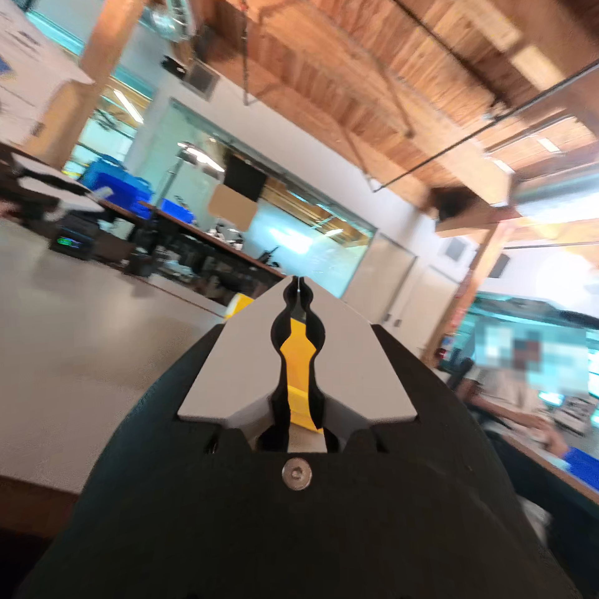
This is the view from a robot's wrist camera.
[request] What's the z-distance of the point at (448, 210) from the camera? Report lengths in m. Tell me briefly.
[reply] The point at (448, 210) sits 4.216 metres from the camera.
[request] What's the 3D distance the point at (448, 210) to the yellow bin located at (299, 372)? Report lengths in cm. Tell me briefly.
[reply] Between the point at (448, 210) and the yellow bin located at (299, 372), the distance is 472.9 centimetres.
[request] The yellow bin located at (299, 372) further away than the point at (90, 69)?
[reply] Nope.
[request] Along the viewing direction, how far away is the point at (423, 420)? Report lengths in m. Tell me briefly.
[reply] The z-distance from the camera to the point at (423, 420) is 0.064 metres.
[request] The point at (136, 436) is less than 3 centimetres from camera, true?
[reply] Nope.
